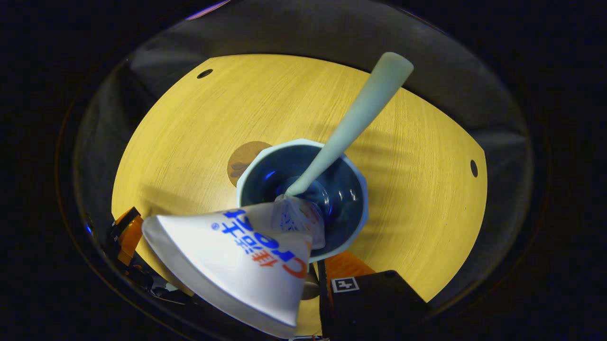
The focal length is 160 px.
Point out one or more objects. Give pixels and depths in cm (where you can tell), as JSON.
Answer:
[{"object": "white toothpaste tube", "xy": [237, 265]}, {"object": "coaster", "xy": [243, 156], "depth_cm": 21.4}, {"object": "pale green toothbrush", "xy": [363, 111], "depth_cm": 4.5}]

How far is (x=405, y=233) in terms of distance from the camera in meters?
0.188

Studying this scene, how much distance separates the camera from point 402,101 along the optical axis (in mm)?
263

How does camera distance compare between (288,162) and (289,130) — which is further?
(289,130)

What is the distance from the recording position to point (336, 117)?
24.1cm

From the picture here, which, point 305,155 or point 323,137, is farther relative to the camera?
point 323,137

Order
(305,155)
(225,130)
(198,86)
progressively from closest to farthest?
(305,155)
(225,130)
(198,86)

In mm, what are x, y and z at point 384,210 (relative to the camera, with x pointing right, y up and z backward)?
(121, -61, -201)

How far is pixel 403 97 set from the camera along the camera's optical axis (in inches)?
10.56

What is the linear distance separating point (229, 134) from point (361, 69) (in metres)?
0.383

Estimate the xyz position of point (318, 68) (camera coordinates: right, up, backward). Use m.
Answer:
(0.035, 0.291, -0.282)

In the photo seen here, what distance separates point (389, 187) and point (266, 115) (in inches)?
9.48

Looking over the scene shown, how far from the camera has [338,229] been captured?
3.74 inches

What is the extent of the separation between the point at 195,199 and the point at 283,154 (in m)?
0.201

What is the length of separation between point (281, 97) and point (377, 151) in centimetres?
20.3

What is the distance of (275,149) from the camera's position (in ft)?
0.269

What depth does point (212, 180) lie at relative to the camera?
0.673 ft

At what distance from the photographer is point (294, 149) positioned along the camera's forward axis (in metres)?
0.088
